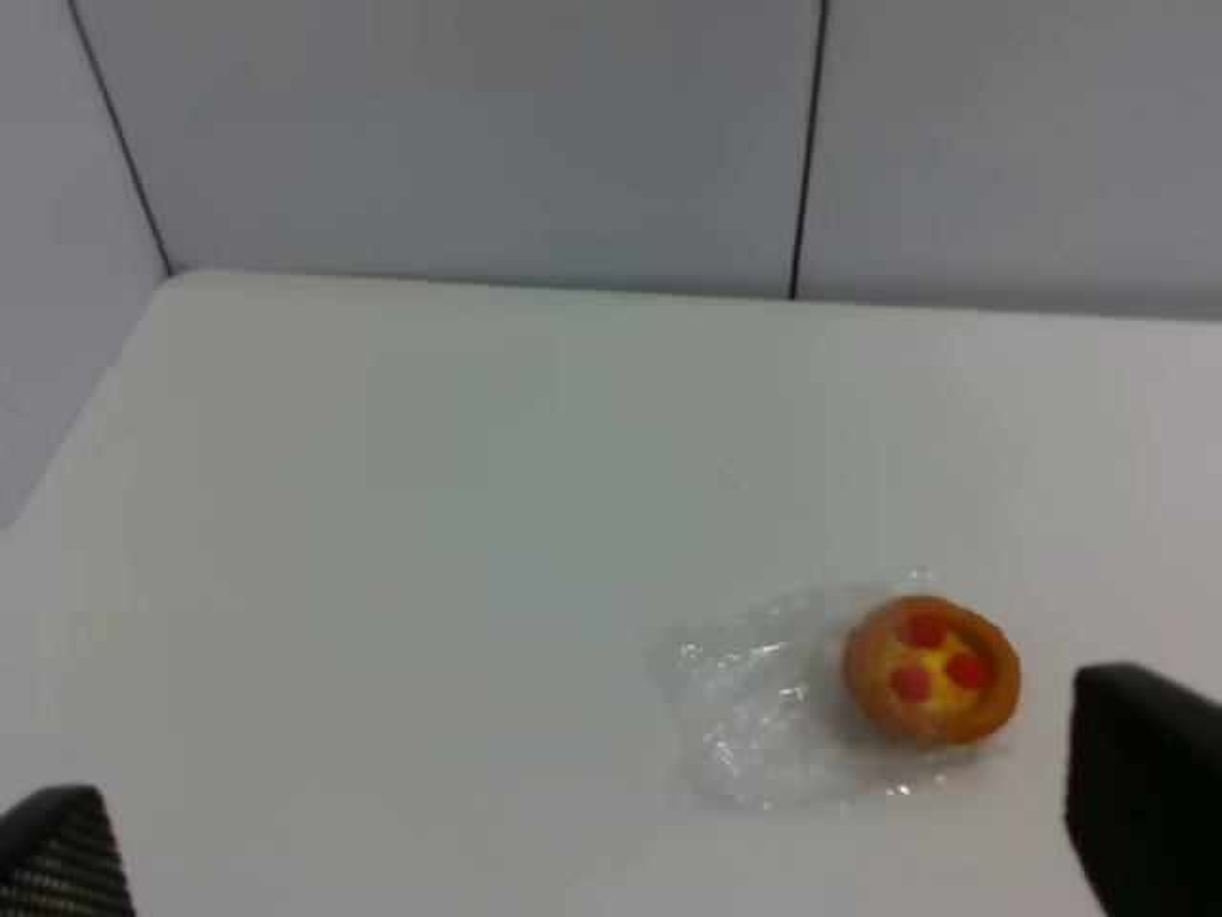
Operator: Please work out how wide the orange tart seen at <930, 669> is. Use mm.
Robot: 72
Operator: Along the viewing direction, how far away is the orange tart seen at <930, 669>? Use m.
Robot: 0.501
